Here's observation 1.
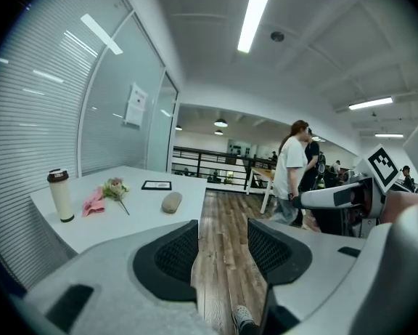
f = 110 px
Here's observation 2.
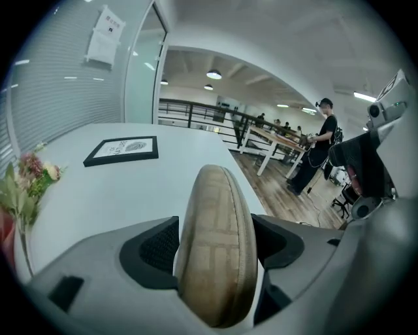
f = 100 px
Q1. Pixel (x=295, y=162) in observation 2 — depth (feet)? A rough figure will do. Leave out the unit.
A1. 6

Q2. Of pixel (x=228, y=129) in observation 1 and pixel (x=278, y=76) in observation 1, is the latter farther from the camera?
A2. no

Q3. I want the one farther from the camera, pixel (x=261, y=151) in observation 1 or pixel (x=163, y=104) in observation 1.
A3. pixel (x=261, y=151) in observation 1

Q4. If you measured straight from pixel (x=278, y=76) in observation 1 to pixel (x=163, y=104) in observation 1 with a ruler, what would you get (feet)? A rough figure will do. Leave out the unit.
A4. 11

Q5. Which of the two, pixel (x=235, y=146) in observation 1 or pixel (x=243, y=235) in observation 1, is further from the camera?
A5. pixel (x=235, y=146) in observation 1

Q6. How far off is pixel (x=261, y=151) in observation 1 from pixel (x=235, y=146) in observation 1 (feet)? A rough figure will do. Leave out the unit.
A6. 4

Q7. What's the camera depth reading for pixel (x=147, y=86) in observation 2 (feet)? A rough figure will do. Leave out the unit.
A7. 4

